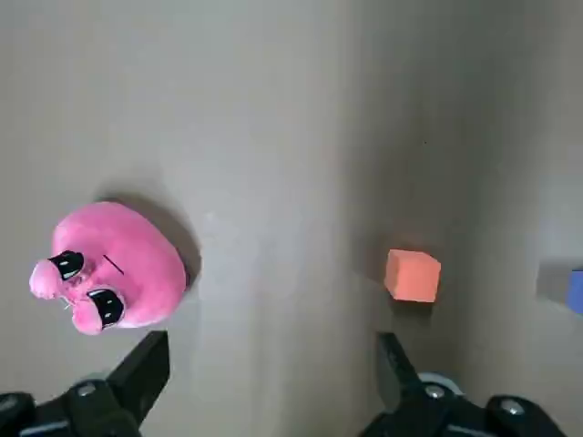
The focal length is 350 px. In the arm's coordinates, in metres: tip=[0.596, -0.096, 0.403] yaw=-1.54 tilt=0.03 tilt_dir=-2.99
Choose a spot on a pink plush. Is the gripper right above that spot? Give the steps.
Pink plush: at (108, 277)
Going straight down, the gripper lands at: (291, 214)
Error right in the picture: about -0.222 m
Error up in the picture: about -0.056 m
Picture right, in the arm's axes = (cos(yaw), sin(yaw)) = (cos(-1.54), sin(-1.54)) = (0.031, -1.000)
Picture up, in the arm's axes = (-sin(yaw), cos(yaw)) = (1.000, 0.031)
Move = error right * picture right + error up * picture up = -0.222 * (0.031, -1.000) + (-0.056) * (1.000, 0.031) = (-0.063, 0.220) m
Target = tip + move = (0.596, -0.096) + (-0.063, 0.220) = (0.533, 0.124) m
Length of the move = sqrt((-0.063)^2 + 0.220^2) = 0.229 m
Lined up (within 0.02 m)? 0.229 >= 0.02, so no
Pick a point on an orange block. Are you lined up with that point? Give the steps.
Orange block: at (413, 275)
Going straight down, the gripper lands at: (291, 214)
Error right in the picture: about 0.176 m
Error up in the picture: about -0.080 m
Picture right, in the arm's axes = (cos(yaw), sin(yaw)) = (cos(-1.54), sin(-1.54)) = (0.031, -1.000)
Picture up, in the arm's axes = (-sin(yaw), cos(yaw)) = (1.000, 0.031)
Move = error right * picture right + error up * picture up = 0.176 * (0.031, -1.000) + (-0.080) * (1.000, 0.031) = (-0.075, -0.178) m
Target = tip + move = (0.596, -0.096) + (-0.075, -0.178) = (0.521, -0.274) m
Length of the move = sqrt((-0.075)^2 + (-0.178)^2) = 0.193 m
Lined up (within 0.02 m)? 0.193 >= 0.02, so no
